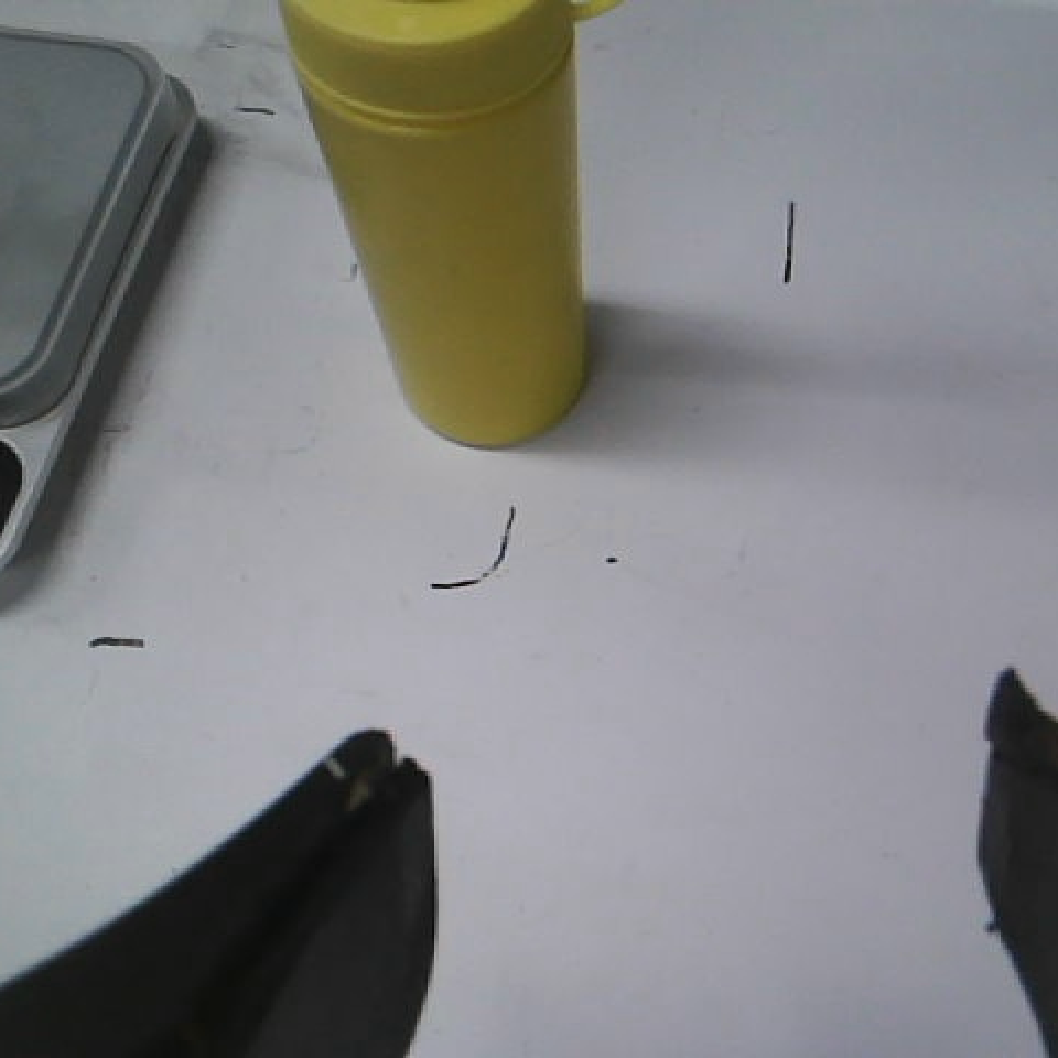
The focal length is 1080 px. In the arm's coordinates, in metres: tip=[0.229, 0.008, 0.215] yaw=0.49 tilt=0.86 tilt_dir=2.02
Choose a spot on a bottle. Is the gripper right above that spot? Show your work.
Bottle: at (444, 100)
Going straight down, the gripper lands at: (675, 980)
Offset right in the image ≈ -0.049 m
Offset up in the image ≈ 0.157 m
Image right, in the arm's axes = (cos(yaw), sin(yaw)) = (cos(0.49), sin(0.49)) = (0.882, 0.471)
Image up, in the arm's axes = (-sin(yaw), cos(yaw)) = (-0.471, 0.882)
Move = offset right × image right + offset up × image up = -0.049 × (0.882, 0.471) + 0.157 × (-0.471, 0.882) = (-0.117, 0.115) m
Goal = tip + move = (0.229, 0.008) + (-0.117, 0.115) = (0.112, 0.123) m
Distance to move = √((-0.117)² + 0.115²) = 0.164 m
Lined up (within 0.02 m)? 0.164 ≥ 0.02, so no
